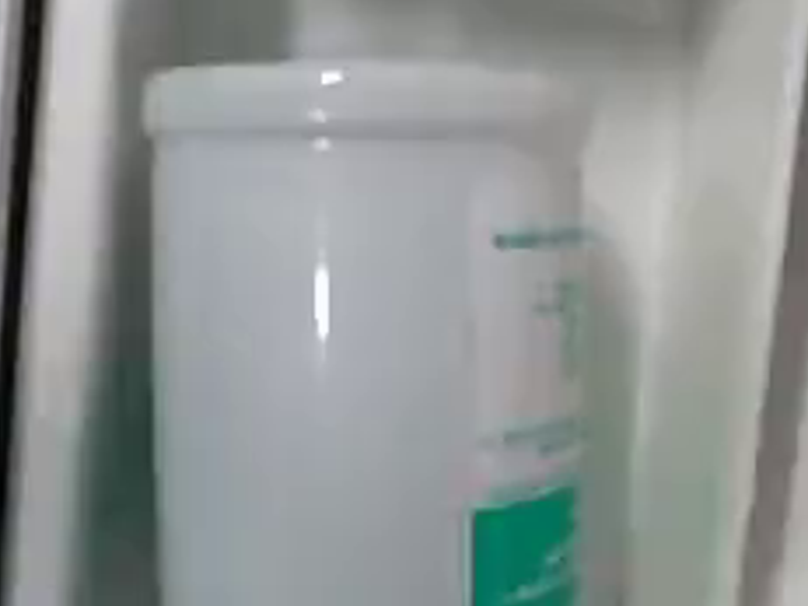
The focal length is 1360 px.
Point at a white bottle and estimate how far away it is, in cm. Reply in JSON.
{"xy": [365, 225], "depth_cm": 11.6}
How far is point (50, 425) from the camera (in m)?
0.126
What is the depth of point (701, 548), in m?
0.149
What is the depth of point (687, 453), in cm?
15.3
